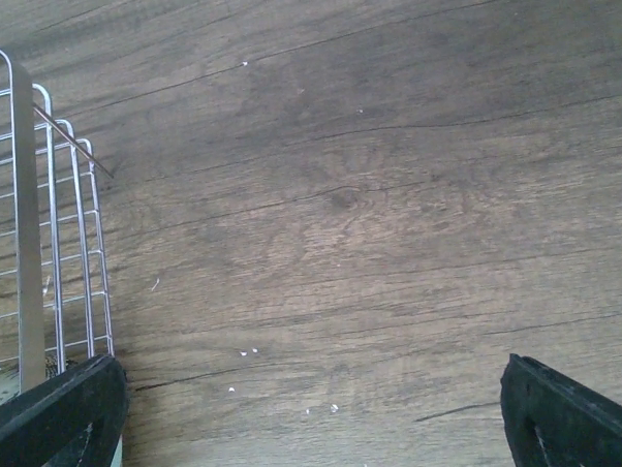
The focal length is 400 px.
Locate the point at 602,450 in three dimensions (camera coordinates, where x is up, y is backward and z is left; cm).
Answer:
(-3.4, -6.3, -4.6)

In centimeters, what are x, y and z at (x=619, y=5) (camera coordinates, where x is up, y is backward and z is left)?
(16.4, -29.1, -22.1)

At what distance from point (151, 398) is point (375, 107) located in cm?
26.4

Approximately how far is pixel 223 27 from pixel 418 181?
209mm

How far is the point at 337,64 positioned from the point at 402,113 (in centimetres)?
6.6

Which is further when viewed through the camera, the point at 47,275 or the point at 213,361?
the point at 47,275

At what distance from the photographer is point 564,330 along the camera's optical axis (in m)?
0.25

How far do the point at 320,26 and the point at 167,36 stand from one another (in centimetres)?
13.2

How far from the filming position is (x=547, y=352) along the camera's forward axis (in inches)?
9.81

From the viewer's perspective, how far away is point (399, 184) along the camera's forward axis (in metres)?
0.29

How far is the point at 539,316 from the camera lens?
0.834 ft

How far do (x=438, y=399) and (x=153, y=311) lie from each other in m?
0.20

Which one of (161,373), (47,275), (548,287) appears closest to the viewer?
(548,287)

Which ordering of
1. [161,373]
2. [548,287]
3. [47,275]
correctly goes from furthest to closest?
[47,275] > [161,373] > [548,287]

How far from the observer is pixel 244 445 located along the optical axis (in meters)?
0.26

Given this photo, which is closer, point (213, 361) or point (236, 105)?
point (213, 361)

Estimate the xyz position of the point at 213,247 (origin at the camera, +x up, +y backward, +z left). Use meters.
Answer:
(-0.010, -0.295, 0.072)

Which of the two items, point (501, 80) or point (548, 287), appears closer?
point (548, 287)

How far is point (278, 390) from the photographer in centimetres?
26.7

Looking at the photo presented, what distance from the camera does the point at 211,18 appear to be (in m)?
0.34

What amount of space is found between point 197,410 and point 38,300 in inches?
5.17

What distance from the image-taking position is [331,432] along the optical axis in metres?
0.26

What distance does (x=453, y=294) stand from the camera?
0.27 metres
